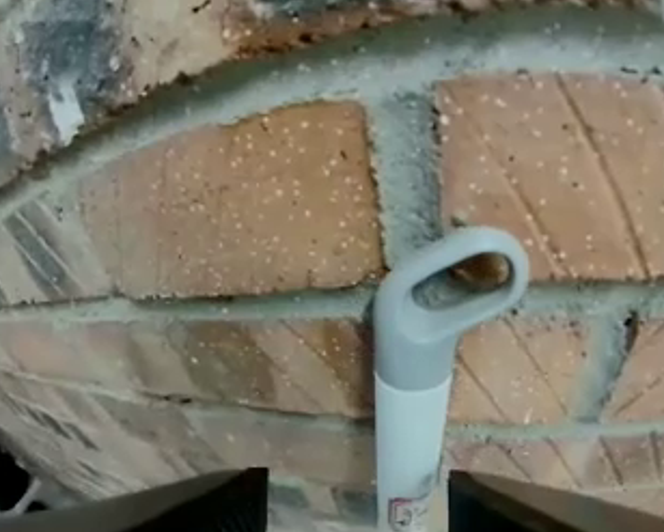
Q1. Compute the depth of the point at 214,138 in camera coordinates. (in cm)
A1. Approximately 7.9cm.

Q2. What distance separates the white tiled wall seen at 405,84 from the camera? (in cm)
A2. Not visible.

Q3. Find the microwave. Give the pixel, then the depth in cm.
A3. Microwave not found.

